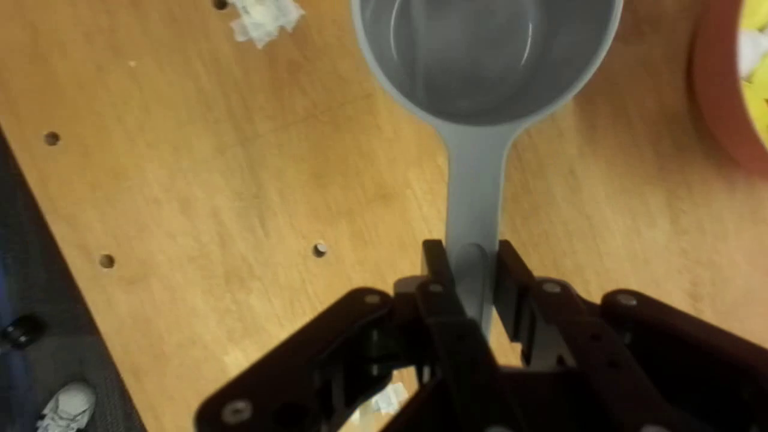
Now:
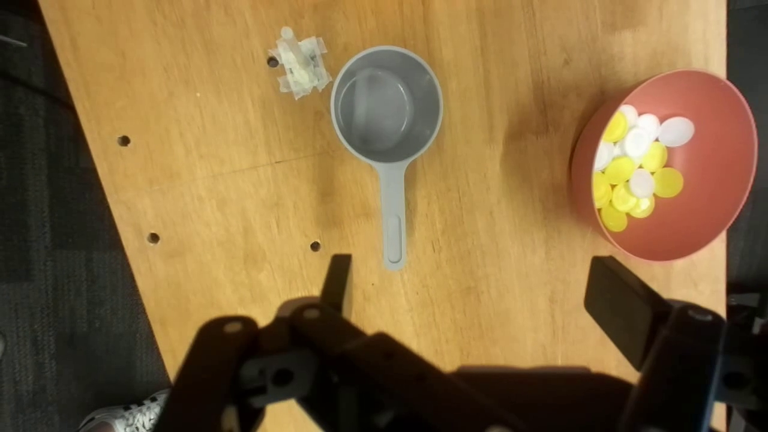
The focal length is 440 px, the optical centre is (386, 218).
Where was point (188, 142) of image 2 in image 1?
[129, 129]
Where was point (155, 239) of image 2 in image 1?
[109, 262]
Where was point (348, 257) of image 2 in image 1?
on the gripper
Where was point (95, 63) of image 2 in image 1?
[3, 44]
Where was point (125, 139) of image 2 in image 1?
[53, 136]
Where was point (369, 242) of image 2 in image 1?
[394, 237]
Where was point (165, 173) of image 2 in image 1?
[108, 174]
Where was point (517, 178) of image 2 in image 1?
[606, 113]
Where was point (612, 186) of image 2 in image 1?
[766, 102]
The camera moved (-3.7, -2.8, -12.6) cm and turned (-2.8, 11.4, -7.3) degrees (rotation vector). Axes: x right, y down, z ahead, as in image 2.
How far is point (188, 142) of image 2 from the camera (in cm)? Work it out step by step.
Match in image 1: (129, 129)
Lens distortion: small
Corrected for the turn = (129, 129) rotated by (2.8, -11.4, 7.3) degrees = (8, 47)
Disparity in x = 8 - 188 = -180 px
Pixels from centre = 8 - 386 = -378 px
Depth = (focal length · move right - pixels from centre · move ahead) / disparity = (440 · (-3.7) - (-378) · (-12.6)) / (-180) = (-1628 - 4762.8) / (-180) = -6390.8 / (-180) = 35.5 cm
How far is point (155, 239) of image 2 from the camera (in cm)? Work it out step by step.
Match in image 1: (109, 262)
Lens distortion: small
Corrected for the turn = (109, 262) rotated by (2.8, -11.4, 7.3) degrees = (-35, 198)
Disparity in x = -35 - 155 = -190 px
Pixels from centre = -35 - 386 = -421 px
Depth = (focal length · move right - pixels from centre · move ahead) / disparity = (440 · (-3.7) - (-421) · (-12.6)) / (-190) = (-1628 - 5304.6) / (-190) = -6932.6 / (-190) = 36.5 cm
